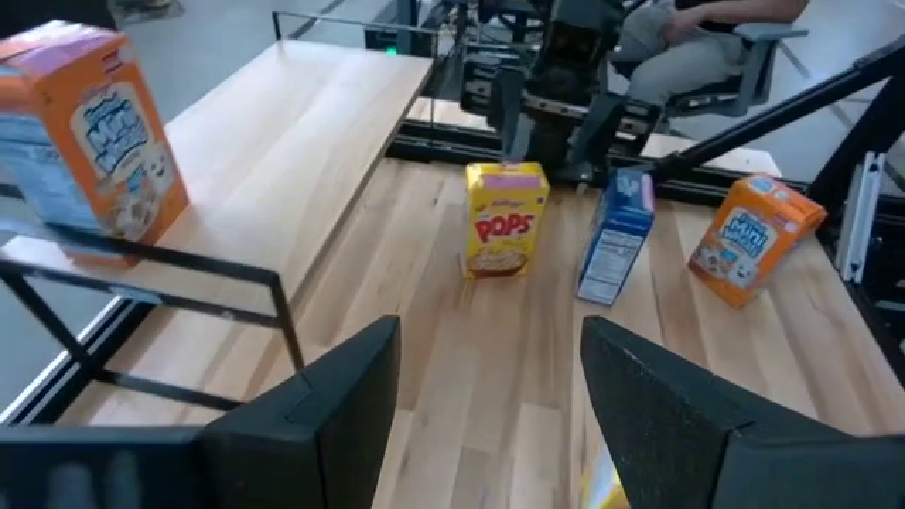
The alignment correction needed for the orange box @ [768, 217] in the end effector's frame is 29.0cm right and 5.6cm down.
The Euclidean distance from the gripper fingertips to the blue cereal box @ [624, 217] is 33.4cm.
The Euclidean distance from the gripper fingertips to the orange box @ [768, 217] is 44.1cm.
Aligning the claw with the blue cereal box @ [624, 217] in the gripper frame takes 13.9cm right and 4.9cm down.
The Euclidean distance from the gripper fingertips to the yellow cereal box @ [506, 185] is 32.6cm.
